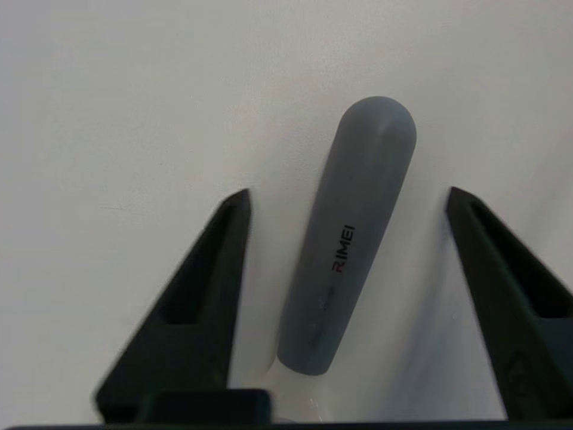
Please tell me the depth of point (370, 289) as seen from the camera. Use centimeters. Roughly 12.9 cm.
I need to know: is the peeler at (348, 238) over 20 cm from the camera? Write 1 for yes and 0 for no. 0
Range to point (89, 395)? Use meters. Roughly 0.136 m.
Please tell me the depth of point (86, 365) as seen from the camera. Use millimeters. Roughly 136 mm.
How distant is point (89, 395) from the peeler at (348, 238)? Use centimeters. Roughly 10.5 cm.
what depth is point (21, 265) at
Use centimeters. Roughly 13.5 cm.
